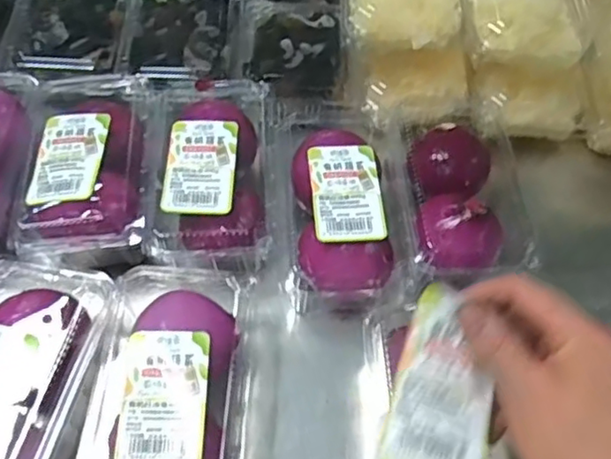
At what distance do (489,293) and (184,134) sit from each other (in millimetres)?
301

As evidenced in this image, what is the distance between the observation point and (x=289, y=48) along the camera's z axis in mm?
597

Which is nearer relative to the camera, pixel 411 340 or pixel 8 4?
pixel 411 340

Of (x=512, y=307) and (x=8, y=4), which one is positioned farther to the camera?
(x=8, y=4)

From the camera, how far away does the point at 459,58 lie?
1.920 ft

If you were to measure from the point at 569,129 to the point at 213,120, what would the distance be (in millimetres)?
335

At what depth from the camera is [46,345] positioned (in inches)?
16.86

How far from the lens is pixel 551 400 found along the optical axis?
29.2cm

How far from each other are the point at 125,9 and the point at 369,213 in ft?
1.13

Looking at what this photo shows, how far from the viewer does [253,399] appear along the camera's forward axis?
0.50 metres

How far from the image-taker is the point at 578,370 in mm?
292

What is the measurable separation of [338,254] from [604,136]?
0.29 meters

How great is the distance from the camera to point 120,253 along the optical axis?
1.774 feet

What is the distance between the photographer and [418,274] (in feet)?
1.59

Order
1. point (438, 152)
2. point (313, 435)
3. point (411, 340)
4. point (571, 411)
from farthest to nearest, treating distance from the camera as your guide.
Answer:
point (438, 152)
point (313, 435)
point (411, 340)
point (571, 411)

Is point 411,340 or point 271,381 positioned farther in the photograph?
point 271,381

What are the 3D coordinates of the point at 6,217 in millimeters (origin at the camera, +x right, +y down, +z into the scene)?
(-245, -10, 513)

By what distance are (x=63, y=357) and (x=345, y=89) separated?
34.9 cm

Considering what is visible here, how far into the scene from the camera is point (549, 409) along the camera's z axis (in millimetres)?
292

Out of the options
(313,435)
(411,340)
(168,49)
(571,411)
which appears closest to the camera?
(571,411)

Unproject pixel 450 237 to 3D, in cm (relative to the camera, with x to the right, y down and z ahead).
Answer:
(11.6, 0.7, 49.9)

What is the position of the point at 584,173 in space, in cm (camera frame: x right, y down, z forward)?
(28.3, -5.7, 63.6)

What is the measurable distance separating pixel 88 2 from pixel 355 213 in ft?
1.19
